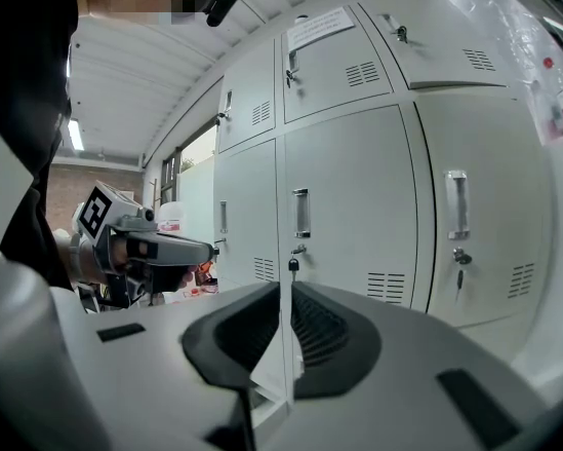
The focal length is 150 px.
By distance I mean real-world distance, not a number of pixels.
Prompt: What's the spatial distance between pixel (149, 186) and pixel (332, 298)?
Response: Roughly 494.0 cm

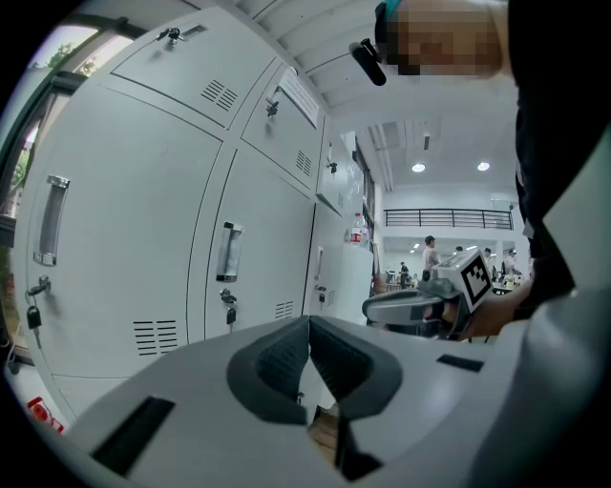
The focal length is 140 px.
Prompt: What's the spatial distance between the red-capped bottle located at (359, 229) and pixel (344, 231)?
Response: Roughly 23.0 cm

